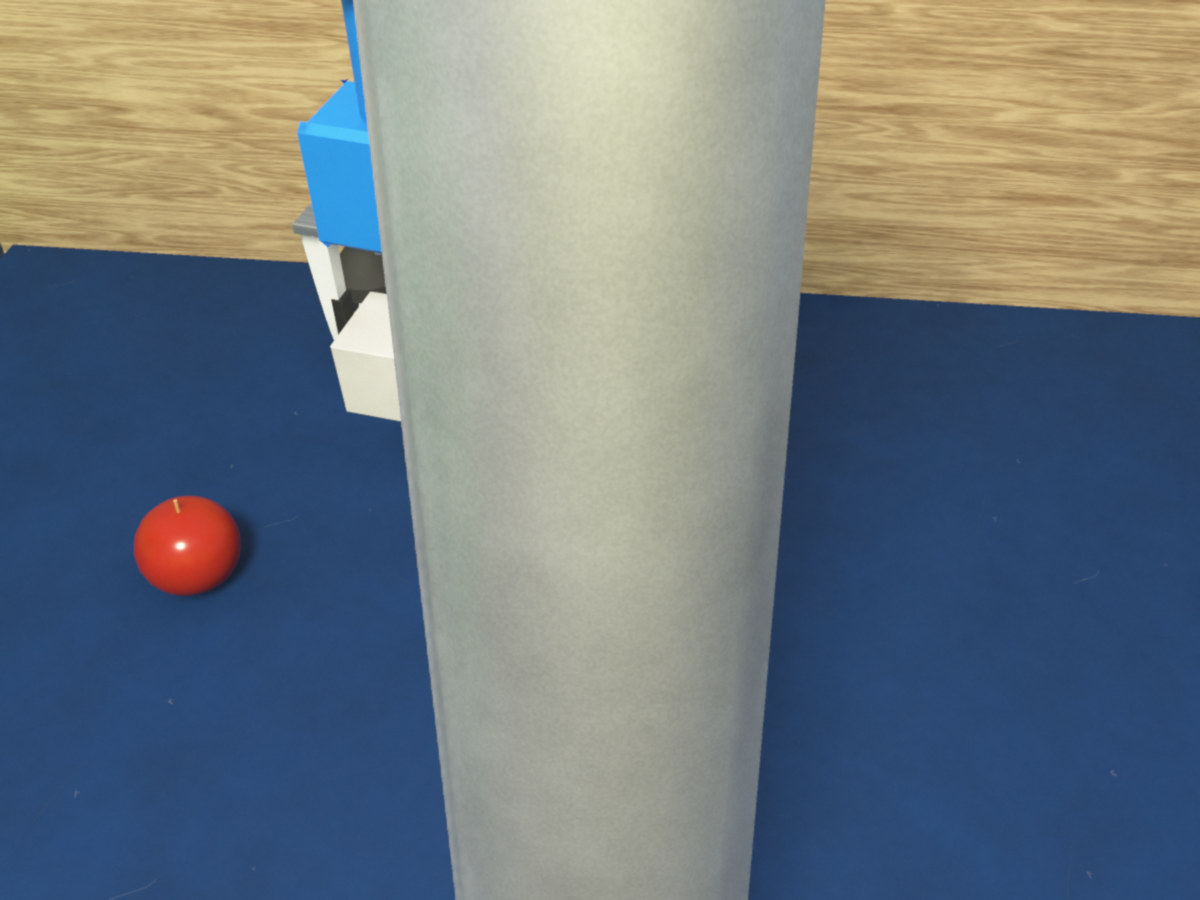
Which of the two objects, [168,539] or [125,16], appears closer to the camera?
[168,539]

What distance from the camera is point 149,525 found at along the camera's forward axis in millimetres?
787

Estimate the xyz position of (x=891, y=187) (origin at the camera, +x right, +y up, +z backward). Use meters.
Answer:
(0.263, 0.237, -1.060)

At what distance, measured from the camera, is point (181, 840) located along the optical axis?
2.218 ft

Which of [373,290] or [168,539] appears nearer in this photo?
[168,539]

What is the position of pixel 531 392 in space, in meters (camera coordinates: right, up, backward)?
(-0.011, 0.009, -0.184)

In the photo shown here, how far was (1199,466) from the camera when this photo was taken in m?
0.954

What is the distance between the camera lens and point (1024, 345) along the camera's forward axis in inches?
42.50

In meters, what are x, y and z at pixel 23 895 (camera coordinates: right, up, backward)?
(-0.318, -0.246, -0.648)

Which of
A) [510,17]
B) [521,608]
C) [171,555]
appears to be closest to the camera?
[510,17]

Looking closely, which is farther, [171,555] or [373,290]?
[373,290]

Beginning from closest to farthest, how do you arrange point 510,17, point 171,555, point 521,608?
point 510,17 → point 521,608 → point 171,555

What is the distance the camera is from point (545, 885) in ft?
0.808

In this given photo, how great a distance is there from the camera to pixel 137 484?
0.905 metres

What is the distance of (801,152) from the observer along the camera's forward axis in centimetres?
18.3

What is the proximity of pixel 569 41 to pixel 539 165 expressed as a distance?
0.057 feet

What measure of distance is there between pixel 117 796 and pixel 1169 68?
0.960 metres

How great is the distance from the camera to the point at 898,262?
3.639 feet

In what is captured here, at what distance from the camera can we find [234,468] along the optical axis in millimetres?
922

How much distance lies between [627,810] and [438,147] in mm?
134

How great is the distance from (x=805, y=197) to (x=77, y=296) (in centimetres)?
105.5

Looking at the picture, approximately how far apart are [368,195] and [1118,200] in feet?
2.585
